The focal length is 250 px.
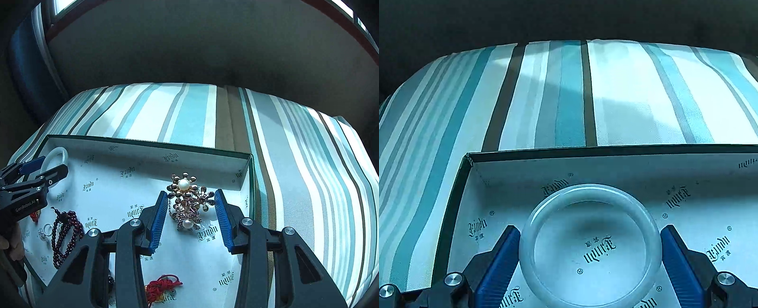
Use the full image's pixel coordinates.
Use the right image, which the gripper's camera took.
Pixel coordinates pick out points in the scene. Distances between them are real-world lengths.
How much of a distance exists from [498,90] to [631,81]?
0.142 metres

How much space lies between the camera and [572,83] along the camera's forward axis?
24.8 centimetres

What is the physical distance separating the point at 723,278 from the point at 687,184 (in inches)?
3.42

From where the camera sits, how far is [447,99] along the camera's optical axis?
26.3cm

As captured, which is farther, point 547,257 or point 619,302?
point 547,257

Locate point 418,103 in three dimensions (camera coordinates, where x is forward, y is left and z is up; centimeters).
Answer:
(26.9, 19.1, 6.6)

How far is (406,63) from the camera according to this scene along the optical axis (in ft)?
1.812

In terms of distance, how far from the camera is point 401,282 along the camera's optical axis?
0.409ft

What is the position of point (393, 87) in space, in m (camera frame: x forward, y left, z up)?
(0.609, 0.546, 0.212)

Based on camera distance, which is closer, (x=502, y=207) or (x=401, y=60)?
(x=502, y=207)

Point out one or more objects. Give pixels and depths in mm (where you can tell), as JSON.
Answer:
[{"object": "cloth", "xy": [551, 97], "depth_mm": 239}, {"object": "pale bangle", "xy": [591, 254]}, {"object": "shallow box", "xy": [672, 165], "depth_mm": 135}]

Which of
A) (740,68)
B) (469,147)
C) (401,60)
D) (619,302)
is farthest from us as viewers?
(401,60)

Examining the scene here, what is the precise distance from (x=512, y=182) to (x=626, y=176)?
69mm

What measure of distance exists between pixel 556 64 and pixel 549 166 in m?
0.177

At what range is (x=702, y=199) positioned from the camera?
0.141 metres

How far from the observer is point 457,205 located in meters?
0.124

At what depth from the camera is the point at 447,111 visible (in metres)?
0.249

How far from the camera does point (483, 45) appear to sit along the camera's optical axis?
21.19 inches
